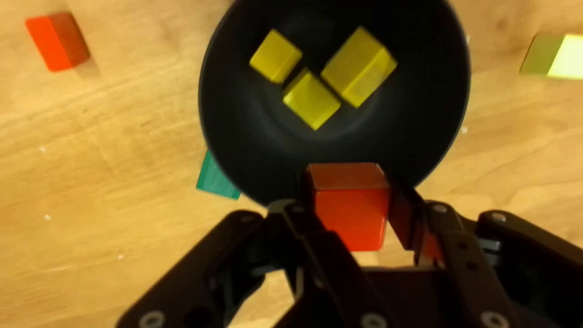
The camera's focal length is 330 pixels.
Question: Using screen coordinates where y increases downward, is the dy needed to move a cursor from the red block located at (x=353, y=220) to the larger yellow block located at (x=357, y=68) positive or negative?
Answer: negative

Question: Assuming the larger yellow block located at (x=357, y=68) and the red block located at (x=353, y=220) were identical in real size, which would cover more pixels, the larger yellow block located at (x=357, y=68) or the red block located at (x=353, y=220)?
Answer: the red block

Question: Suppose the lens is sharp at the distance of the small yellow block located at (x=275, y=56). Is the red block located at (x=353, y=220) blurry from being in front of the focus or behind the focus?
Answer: in front of the focus

